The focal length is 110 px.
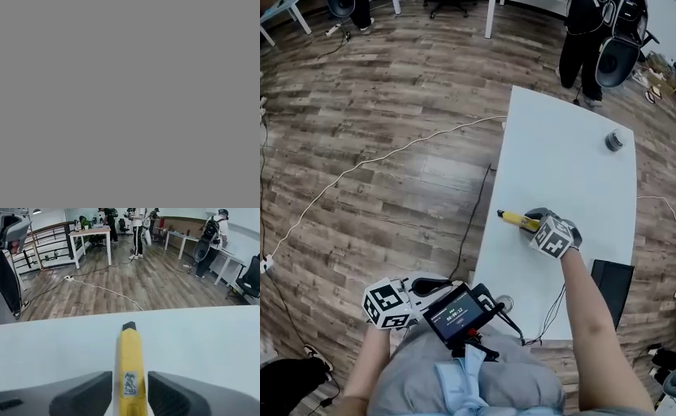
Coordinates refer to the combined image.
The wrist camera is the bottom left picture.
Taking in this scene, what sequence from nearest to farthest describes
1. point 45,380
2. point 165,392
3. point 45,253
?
1. point 165,392
2. point 45,380
3. point 45,253

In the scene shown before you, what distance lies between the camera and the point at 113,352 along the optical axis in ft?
0.435

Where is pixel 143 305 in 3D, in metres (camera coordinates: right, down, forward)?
(0.182, -0.092, 1.361)

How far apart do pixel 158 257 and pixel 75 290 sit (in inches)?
96.19

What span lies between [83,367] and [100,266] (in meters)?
2.366

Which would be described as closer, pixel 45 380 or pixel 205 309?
pixel 45 380

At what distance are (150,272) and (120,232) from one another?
14.253 feet

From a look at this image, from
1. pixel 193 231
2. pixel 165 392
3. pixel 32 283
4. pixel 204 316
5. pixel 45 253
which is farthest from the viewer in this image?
pixel 193 231

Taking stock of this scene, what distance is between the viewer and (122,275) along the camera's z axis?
6.207ft

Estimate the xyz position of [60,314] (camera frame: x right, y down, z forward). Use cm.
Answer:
(-86.0, 2.5, 115.3)

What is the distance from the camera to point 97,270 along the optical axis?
1994 millimetres

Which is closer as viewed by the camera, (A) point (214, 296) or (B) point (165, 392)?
(B) point (165, 392)

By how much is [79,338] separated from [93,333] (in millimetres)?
23

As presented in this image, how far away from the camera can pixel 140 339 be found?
0.129 meters

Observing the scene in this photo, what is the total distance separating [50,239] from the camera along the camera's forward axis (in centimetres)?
188.3

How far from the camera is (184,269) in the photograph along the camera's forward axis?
7.760 feet

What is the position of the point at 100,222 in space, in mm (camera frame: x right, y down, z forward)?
(-1125, -3542, 3405)

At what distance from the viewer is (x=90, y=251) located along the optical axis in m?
2.984

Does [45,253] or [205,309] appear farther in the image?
[45,253]

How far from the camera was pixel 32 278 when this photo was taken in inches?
70.79

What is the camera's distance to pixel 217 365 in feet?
0.404

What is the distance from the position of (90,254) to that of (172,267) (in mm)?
2279

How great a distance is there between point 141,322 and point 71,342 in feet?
0.373
